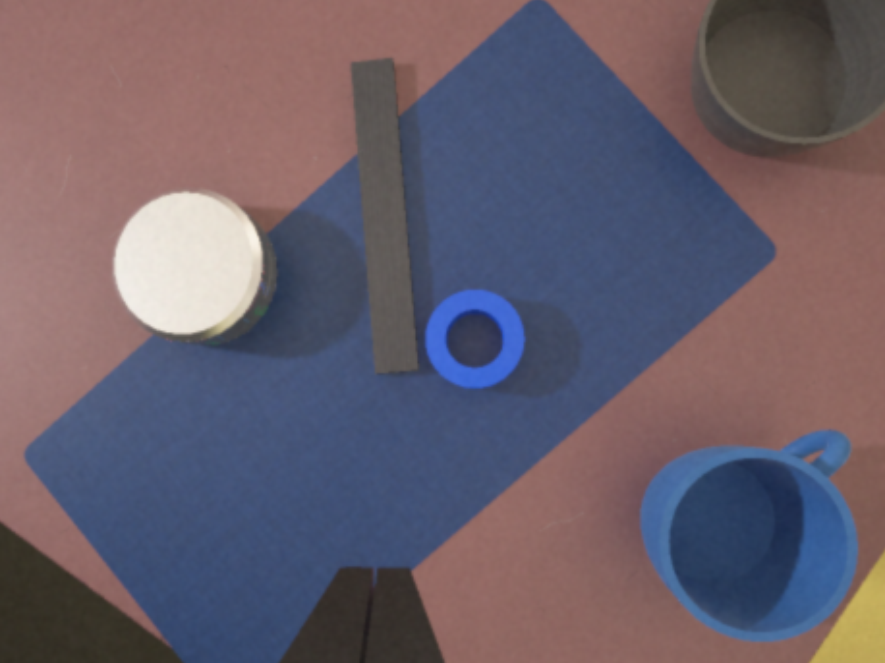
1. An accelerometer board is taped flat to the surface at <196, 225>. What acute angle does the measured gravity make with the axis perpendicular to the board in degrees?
0°
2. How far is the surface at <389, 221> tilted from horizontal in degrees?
0°
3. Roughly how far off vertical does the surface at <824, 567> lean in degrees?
2°
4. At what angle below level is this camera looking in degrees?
83°
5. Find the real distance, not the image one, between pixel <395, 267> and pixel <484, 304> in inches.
2.2 inches
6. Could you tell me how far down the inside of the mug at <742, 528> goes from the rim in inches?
2.5 inches
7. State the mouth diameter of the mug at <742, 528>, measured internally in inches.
3.1 inches
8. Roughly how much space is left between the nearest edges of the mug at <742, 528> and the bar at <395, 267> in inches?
5.5 inches
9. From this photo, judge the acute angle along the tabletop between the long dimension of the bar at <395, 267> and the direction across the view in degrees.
85°
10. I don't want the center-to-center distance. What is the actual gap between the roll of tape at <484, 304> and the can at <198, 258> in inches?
3.7 inches
